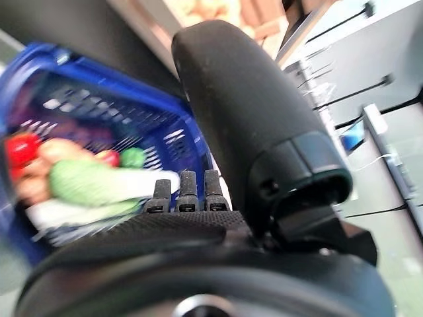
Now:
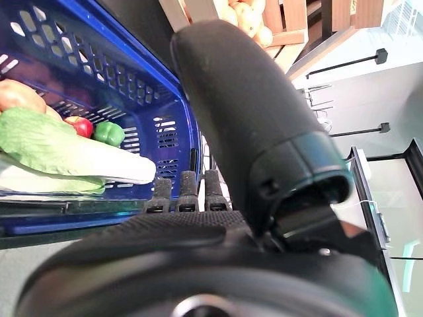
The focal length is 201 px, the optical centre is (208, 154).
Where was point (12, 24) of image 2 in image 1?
[48, 102]
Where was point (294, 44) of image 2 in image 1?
[274, 34]
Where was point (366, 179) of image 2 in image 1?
[381, 135]
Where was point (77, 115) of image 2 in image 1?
[104, 149]
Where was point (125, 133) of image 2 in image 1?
[146, 153]
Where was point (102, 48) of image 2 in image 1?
[116, 97]
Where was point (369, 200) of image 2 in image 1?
[387, 154]
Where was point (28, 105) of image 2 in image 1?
[68, 155]
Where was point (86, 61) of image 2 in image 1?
[105, 109]
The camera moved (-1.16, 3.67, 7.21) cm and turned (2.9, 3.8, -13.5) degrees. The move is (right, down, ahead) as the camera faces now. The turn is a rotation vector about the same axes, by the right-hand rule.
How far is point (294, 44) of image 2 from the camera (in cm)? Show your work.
In image 1: (274, 34)
Lens distortion: small
Corrected for the turn = (274, 34) rotated by (-2.9, -3.8, 13.5) degrees = (282, 66)
Shift in y = 66 - 44 = 22 px
Pixels from centre = 66 - 154 = -88 px
Depth = (focal length * move down - pixels from centre * move ahead) / shift = (201 * 3.67 - (-88) * 7.21) / 22 = (737.67 - (-634.48)) / 22 = 1372.15 / 22 = 62.4 cm
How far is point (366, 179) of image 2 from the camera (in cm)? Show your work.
In image 1: (381, 135)
Lens distortion: small
Corrected for the turn = (381, 135) rotated by (-2.9, -3.8, 13.5) degrees = (358, 183)
Shift in x = 358 - 366 = -8 px, too small to triangulate
Depth by eye ~ 176.9 cm
